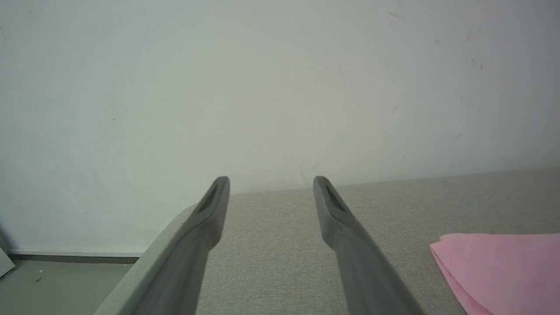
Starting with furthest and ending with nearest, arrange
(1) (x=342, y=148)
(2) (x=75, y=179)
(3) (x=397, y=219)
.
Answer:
(2) (x=75, y=179) > (1) (x=342, y=148) > (3) (x=397, y=219)

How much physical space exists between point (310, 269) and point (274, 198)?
0.19 metres

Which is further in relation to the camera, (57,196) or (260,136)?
(57,196)

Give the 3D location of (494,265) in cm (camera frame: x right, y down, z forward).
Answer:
(21.8, 11.6, 20.4)

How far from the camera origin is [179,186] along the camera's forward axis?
67.9 centimetres

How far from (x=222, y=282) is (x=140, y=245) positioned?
73.8 cm

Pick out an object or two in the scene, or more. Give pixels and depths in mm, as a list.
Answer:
- garment (503, 267): 199 mm

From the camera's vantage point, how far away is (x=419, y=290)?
205mm

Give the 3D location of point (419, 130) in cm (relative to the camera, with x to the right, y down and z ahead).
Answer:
(34.4, -5.1, 51.9)

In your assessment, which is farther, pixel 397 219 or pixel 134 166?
pixel 134 166

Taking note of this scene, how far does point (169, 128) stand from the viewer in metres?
0.61

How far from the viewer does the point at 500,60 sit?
43.6 cm

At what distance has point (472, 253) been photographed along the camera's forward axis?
22.2 cm

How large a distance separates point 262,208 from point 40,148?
2.822 ft

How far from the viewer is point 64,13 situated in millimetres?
517

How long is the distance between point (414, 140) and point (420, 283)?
1.332 feet

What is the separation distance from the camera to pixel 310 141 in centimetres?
57.1

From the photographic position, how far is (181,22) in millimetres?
498
